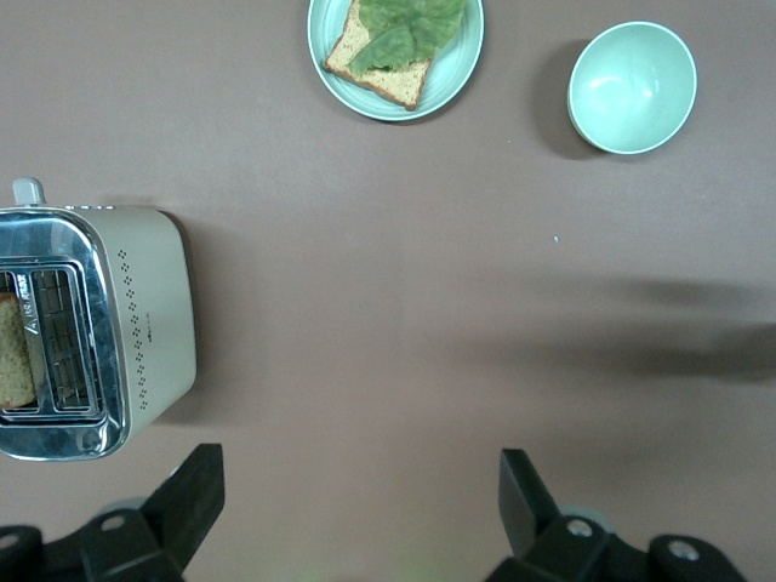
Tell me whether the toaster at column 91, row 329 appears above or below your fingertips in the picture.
above
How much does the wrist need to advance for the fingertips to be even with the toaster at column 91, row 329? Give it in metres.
0.28m
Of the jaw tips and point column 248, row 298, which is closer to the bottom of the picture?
the jaw tips
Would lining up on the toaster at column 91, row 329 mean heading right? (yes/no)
no
